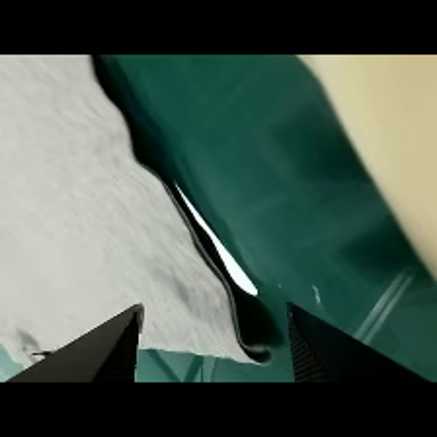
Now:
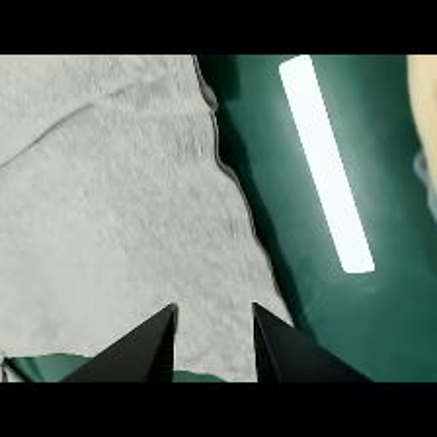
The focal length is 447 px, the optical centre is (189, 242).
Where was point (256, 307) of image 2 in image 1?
on the gripper
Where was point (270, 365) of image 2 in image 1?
on the gripper
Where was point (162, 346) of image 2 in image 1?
on the gripper
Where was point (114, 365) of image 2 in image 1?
on the gripper
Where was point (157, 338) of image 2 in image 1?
on the gripper
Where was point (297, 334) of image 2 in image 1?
on the gripper
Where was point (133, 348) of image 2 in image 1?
on the gripper
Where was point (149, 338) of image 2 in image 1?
on the gripper
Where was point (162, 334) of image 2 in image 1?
on the gripper
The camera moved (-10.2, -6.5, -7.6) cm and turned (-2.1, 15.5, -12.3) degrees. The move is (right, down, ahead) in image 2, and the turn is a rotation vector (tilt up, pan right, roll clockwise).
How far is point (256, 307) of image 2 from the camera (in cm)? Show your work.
Same point in image 1: it moves with the camera, so can't triangulate
Depth ~ 19.2 cm
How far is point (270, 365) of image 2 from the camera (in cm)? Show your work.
Same point in image 1: it moves with the camera, so can't triangulate
Depth ~ 16.1 cm
